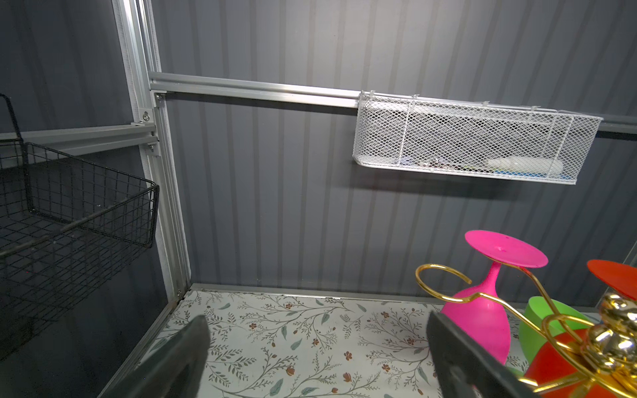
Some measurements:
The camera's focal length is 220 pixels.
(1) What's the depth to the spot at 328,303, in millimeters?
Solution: 569 mm from the camera.
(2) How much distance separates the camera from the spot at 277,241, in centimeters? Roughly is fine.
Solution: Maybe 59 cm.
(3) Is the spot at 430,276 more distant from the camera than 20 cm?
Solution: yes
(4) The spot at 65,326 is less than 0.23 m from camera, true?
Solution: no
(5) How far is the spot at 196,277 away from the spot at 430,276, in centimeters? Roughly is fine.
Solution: They're about 65 cm apart.
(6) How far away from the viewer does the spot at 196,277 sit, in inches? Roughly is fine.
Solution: It's roughly 25 in from the lens.
